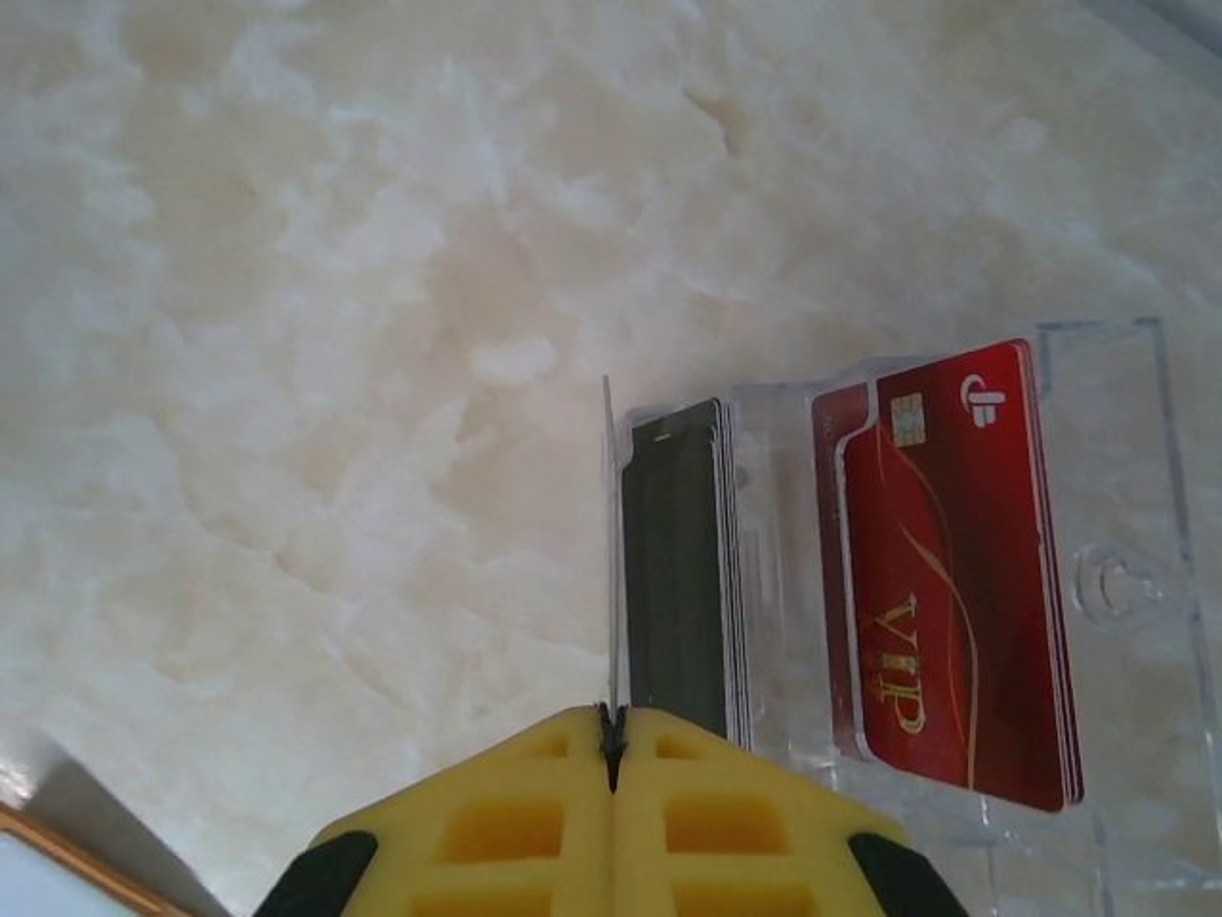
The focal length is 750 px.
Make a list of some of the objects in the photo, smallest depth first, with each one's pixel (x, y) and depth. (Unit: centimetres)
- red VIP card: [948, 661]; 15.1 cm
- clear plastic card holder: [1144, 833]; 22.3 cm

